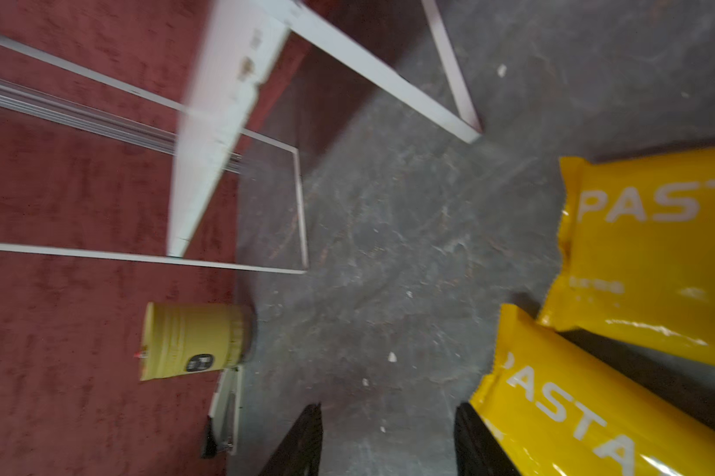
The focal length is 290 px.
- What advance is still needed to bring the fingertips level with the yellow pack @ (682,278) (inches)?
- ~1.5 in
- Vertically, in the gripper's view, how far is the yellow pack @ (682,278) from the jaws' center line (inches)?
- up 1.0 in
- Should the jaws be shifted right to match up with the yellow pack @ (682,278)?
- yep
